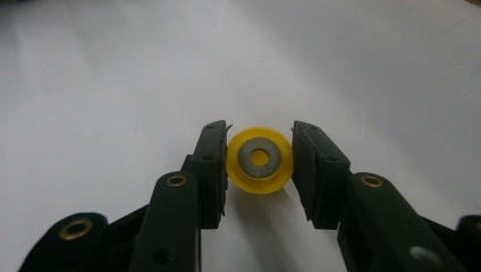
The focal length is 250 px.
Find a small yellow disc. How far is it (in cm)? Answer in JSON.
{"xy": [259, 169], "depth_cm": 9.3}
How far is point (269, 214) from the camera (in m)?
0.11
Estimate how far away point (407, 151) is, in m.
0.13
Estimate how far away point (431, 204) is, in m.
0.11
